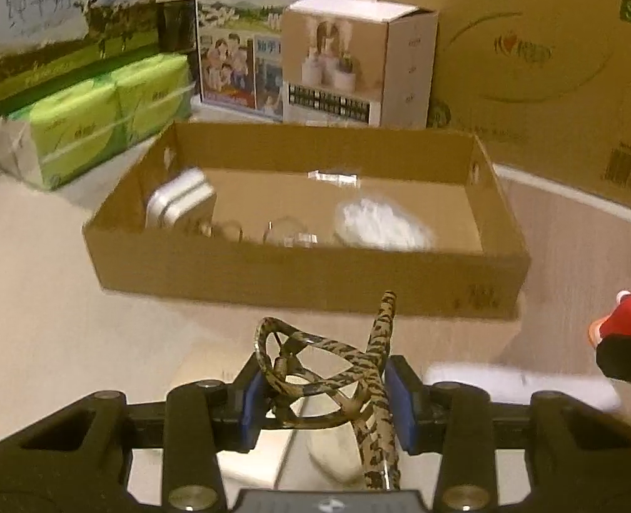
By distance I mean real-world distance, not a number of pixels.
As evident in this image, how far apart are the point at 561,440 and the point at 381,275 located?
24.9 cm

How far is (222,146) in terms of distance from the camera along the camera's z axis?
498 mm

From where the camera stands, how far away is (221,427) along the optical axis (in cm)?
9.8

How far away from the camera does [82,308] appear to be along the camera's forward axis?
0.344m

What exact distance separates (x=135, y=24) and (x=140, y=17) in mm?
13

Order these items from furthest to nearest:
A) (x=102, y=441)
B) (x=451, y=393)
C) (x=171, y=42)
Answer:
(x=171, y=42)
(x=451, y=393)
(x=102, y=441)

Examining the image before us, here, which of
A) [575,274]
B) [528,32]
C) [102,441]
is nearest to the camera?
[102,441]

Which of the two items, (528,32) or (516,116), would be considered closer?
(528,32)

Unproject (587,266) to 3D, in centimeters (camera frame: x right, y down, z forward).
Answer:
(26.2, 1.1, 39.6)

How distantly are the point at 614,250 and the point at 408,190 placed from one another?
9.24 inches

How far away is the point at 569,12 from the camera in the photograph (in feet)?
1.323

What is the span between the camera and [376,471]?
0.406 ft

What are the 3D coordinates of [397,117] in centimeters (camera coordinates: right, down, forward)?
(9.0, -15.3, 49.5)

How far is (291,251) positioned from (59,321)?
19.9 centimetres

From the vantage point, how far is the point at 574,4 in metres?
0.394

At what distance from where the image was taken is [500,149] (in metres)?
0.543

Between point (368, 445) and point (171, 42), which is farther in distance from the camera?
point (171, 42)

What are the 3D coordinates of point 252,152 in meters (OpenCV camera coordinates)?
(-0.070, -0.114, 0.500)

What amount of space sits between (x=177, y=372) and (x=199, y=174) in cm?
17.4

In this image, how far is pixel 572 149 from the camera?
489 millimetres

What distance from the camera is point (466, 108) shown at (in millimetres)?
538

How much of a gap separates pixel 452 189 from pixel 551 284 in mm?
164

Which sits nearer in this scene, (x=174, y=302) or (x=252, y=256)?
(x=252, y=256)
